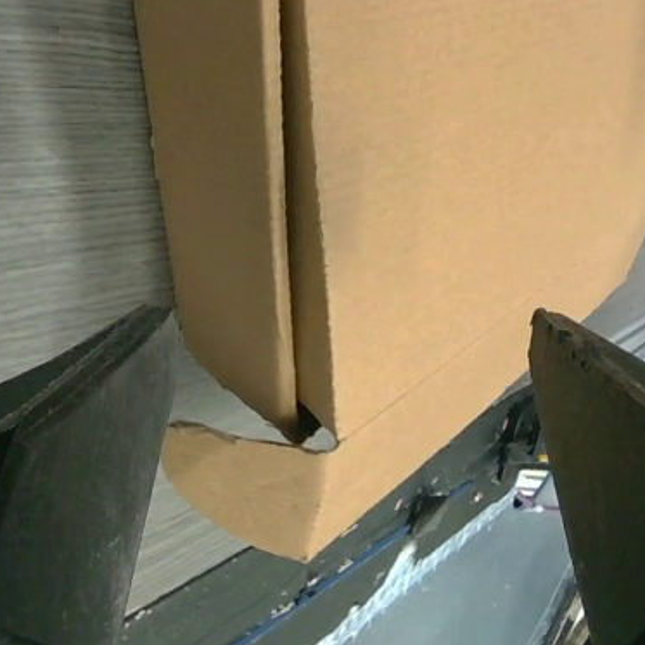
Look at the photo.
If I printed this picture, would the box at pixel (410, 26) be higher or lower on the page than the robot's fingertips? The box at pixel (410, 26) is higher in the picture.
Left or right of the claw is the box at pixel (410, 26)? Right, judging by the image.
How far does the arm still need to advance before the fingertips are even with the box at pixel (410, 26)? 7.3 centimetres.
